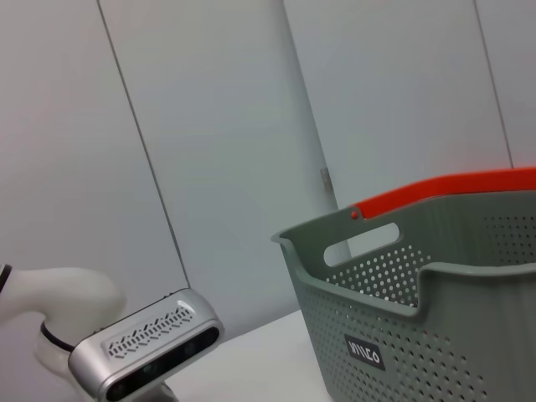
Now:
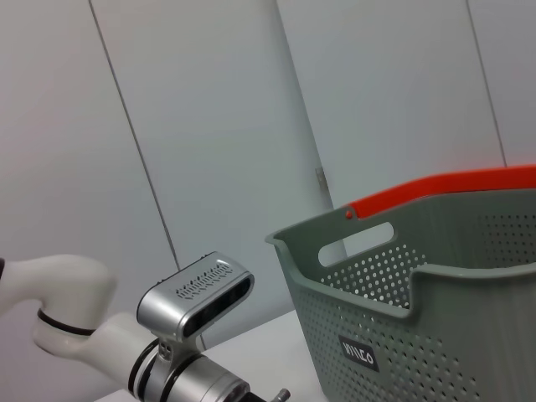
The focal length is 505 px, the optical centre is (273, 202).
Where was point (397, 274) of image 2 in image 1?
[402, 275]
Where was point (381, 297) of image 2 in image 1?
[386, 298]
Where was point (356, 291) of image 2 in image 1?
[361, 291]
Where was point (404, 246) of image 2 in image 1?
[410, 247]
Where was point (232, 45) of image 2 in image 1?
[238, 45]
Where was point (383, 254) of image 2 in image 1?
[389, 254]
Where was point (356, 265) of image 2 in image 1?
[361, 265]
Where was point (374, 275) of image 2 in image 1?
[379, 275]
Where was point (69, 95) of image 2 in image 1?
[76, 93]
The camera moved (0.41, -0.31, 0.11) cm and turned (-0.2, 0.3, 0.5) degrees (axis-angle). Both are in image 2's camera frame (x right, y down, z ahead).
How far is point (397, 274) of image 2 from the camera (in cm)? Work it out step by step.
Match in image 1: (402, 275)
Lens distortion: small
Corrected for the turn = (402, 275) rotated by (0.2, -0.3, -0.5) degrees = (400, 272)
Shift in x = 400 - 397 = 3 px, too small to triangulate
Depth ≈ 64.6 cm
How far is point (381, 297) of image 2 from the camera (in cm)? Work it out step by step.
Match in image 1: (386, 298)
Lens distortion: small
Corrected for the turn = (386, 298) rotated by (0.2, -0.3, -0.5) degrees = (384, 295)
Shift in x = 384 - 381 = 3 px, too small to triangulate
Depth ≈ 64.8 cm
